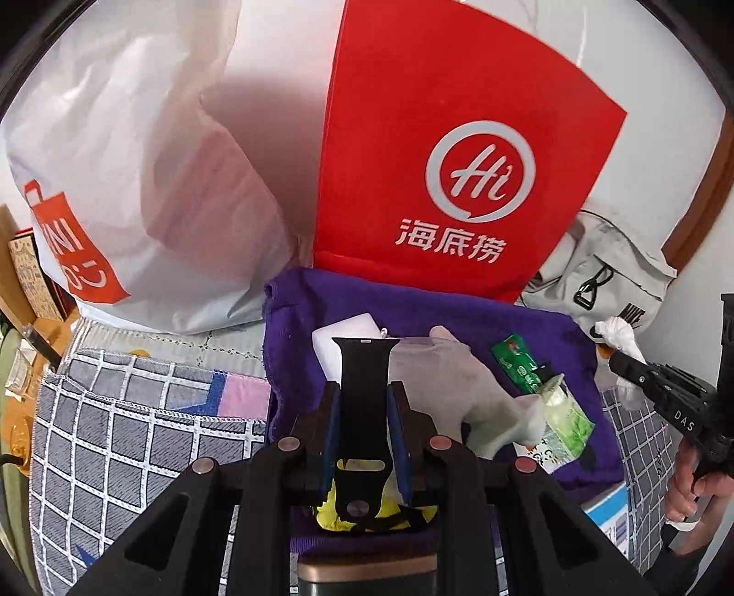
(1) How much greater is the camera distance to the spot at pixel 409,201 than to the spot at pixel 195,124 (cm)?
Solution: 9.3 centimeters
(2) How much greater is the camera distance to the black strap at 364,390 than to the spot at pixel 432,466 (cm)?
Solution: 5.1 centimeters
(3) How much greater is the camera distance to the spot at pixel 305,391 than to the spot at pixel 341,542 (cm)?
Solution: 6.6 centimeters
